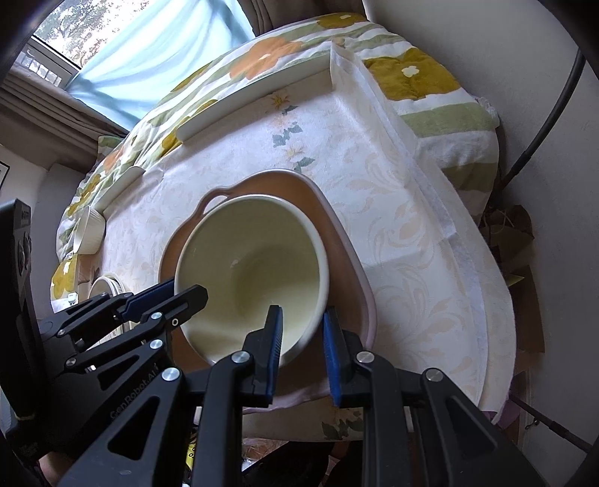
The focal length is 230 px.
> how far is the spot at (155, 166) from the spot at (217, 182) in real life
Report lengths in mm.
171 mm.
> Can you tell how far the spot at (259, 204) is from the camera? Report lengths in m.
0.128 m.
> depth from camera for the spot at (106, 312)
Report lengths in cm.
10.4 cm.
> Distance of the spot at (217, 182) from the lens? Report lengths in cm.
25.1 cm.
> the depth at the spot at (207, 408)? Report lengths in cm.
5.0 cm.
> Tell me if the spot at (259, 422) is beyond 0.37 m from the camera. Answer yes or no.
No.
